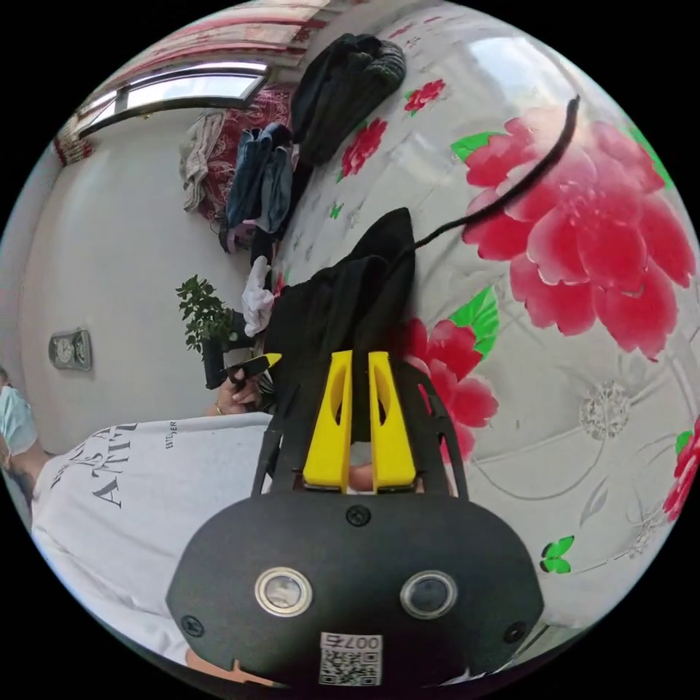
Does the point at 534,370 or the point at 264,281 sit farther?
the point at 264,281

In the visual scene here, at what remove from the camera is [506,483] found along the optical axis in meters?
0.12

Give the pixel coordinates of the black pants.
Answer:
(350,299)

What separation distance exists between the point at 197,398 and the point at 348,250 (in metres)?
1.38

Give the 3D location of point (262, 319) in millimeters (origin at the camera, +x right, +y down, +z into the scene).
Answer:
(-398, -169, 865)

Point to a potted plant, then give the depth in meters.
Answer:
(204, 313), 0.940 meters

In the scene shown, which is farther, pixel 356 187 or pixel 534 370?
pixel 356 187

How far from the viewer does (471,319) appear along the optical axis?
0.15 metres

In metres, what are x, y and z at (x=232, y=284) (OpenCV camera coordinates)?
(-0.872, -0.537, 1.299)

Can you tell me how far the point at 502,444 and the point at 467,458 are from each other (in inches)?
1.43

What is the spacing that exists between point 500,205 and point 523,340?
113mm

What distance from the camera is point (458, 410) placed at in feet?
0.53

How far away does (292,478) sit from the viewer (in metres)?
0.06

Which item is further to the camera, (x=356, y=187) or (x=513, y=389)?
(x=356, y=187)

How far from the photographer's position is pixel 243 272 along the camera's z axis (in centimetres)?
133.3

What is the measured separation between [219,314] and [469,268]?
1152mm

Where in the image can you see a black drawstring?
(513,192)

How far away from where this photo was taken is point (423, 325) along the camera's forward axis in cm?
19.5

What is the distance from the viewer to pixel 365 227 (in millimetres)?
278

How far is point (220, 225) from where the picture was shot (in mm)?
1080
